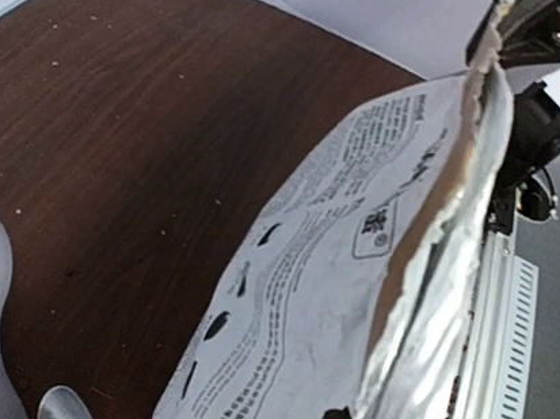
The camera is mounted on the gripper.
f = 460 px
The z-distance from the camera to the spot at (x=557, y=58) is 23.0 centimeters.
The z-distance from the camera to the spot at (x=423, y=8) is 65.8 centimeters.
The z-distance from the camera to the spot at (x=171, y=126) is 51.0 centimeters.
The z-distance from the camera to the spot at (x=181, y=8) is 65.2 centimeters.
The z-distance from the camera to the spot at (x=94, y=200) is 43.5 centimeters.
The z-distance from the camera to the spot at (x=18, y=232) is 39.6 centimeters.
